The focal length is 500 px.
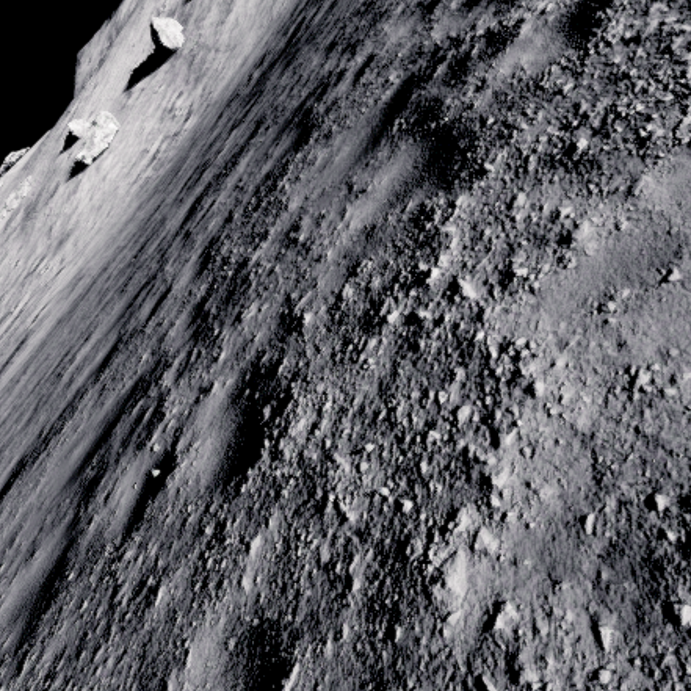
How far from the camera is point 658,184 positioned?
6.04 feet

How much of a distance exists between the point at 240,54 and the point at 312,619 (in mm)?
31350

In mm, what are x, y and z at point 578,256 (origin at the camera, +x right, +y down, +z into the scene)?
(902, -341, 1906)

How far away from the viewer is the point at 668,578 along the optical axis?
3.58ft

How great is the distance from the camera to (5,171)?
54.4 meters

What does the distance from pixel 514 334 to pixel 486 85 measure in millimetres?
2440

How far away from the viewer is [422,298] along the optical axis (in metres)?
2.49

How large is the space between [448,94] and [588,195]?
2.29 metres

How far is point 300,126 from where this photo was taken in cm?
745

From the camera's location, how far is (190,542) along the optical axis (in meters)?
2.65

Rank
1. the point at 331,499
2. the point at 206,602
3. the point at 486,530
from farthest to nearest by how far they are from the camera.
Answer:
the point at 206,602, the point at 331,499, the point at 486,530

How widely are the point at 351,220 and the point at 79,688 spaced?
10.8ft

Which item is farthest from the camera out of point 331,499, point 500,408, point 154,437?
point 154,437

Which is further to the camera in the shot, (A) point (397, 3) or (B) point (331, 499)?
(A) point (397, 3)

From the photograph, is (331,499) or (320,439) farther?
(320,439)

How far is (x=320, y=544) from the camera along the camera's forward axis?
1.95m

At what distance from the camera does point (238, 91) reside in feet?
64.0

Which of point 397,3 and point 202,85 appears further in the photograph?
point 202,85

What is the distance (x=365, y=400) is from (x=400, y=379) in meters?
0.20

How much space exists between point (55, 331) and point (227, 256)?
11800 millimetres

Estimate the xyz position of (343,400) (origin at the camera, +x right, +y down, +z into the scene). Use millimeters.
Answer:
(-3, 272, 2437)

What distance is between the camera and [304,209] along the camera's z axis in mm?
4821

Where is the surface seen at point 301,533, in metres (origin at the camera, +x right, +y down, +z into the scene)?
(-0.18, 0.79, 2.07)
